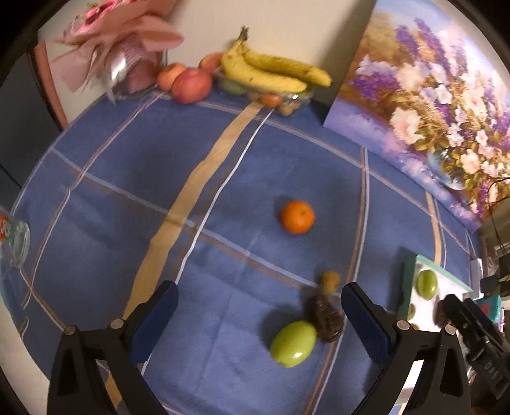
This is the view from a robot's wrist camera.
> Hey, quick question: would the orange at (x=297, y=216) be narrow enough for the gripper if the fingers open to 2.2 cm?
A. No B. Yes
A. No
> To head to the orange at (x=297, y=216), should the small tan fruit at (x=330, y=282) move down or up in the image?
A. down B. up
B. up
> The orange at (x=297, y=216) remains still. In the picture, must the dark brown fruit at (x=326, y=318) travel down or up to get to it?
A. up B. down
A. up
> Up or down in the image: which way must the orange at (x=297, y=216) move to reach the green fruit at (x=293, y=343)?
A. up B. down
B. down
